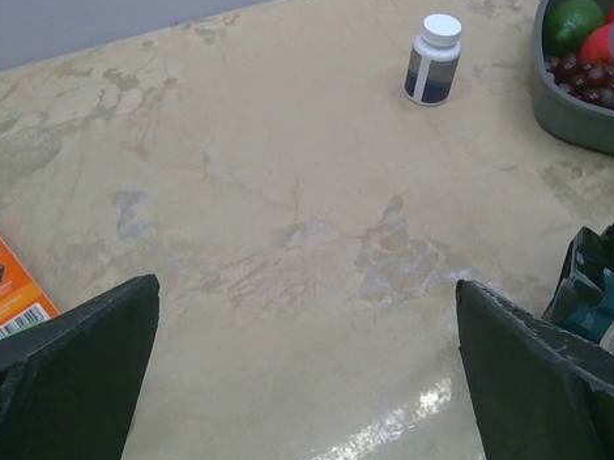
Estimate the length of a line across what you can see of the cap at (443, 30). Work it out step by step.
Actual size ≈ 3.7 cm
Edge pixels: (424, 25), (460, 35)
Size in pixels = √((460 - 424)² + (35 - 25)²) = 37 px
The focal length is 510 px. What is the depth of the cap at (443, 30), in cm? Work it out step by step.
Depth = focal length · actual size / size in pixels = 510 · 3.7 / 37 = 51.0 cm
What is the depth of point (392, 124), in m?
0.54
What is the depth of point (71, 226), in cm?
43.9
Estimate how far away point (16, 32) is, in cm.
54.6
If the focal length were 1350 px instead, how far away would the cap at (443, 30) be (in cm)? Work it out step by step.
Depth = focal length · actual size / size in pixels = 1350 · 3.7 / 37 = 135.0 cm
